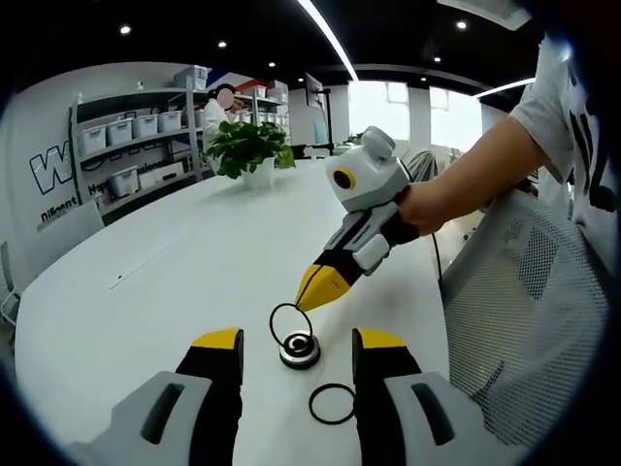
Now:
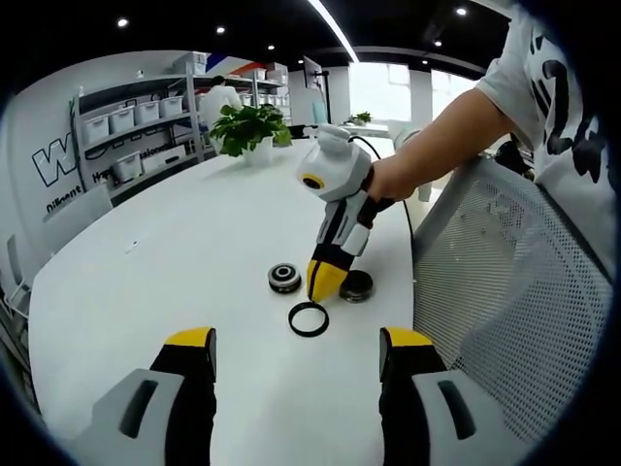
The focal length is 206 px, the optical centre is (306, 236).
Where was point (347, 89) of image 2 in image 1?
[347, 108]
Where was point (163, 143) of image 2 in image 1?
[161, 159]
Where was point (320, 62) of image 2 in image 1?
[321, 80]
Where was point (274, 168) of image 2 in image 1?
[275, 191]
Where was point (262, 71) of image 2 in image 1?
[262, 88]
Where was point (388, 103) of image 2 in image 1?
[387, 122]
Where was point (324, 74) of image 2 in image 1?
[326, 92]
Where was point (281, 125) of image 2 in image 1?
[284, 145]
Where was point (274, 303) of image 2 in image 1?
[288, 382]
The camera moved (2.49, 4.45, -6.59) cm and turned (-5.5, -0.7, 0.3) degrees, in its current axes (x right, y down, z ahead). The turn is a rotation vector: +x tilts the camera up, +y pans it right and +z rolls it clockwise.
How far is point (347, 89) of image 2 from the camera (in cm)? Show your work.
Match in image 1: (347, 108)
Lens distortion: too large to triangulate
Depth ≈ 445.1 cm
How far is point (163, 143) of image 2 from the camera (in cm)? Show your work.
Match in image 1: (161, 159)
Lens distortion: too large to triangulate
Depth ≈ 216.3 cm
